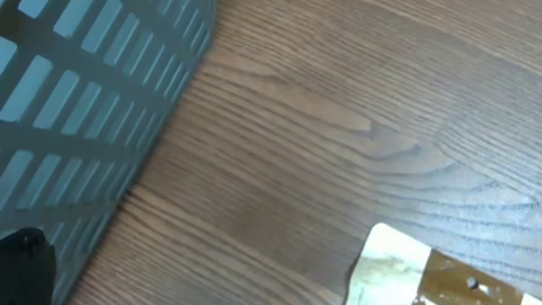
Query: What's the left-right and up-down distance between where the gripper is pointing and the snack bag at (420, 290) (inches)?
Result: right by 2.8 in; down by 8.3 in
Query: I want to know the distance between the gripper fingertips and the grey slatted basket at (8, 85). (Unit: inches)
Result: 5.4 in
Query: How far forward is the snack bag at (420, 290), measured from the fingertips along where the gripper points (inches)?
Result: 7.0 in
